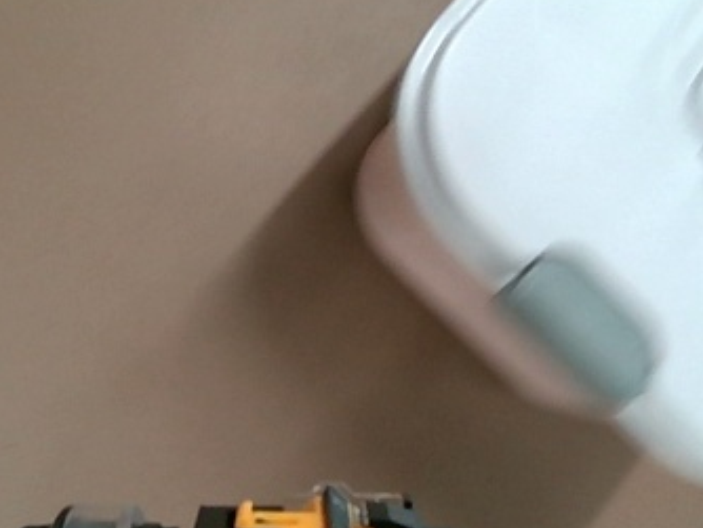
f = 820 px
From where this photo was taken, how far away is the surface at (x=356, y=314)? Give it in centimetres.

45.2cm

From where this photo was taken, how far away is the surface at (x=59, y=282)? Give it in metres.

0.407m

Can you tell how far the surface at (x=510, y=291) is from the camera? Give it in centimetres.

31.1cm

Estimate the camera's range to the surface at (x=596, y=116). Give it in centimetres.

32.8cm

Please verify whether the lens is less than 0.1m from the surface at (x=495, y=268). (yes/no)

no

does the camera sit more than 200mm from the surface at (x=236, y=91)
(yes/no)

yes

